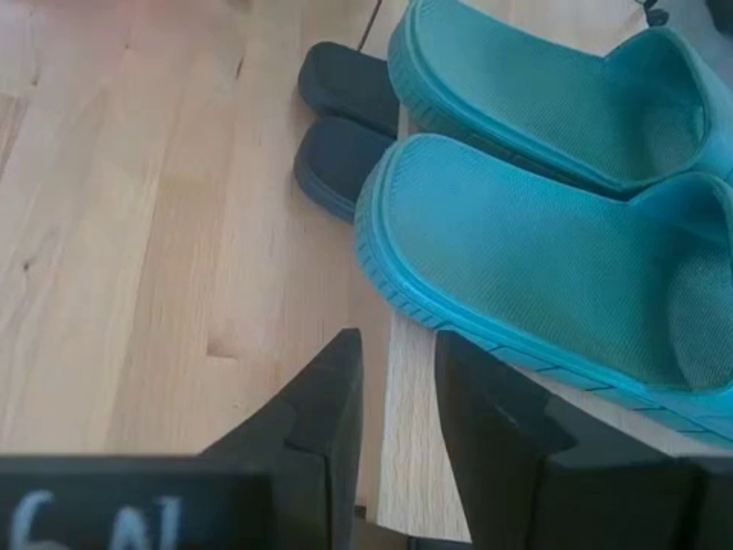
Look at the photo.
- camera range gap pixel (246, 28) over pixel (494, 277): 10.2 inches
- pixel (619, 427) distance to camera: 8.3 inches
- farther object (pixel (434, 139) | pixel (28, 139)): pixel (28, 139)
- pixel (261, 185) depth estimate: 15.0 inches
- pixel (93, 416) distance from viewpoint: 10.9 inches
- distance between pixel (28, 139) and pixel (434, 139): 11.6 inches
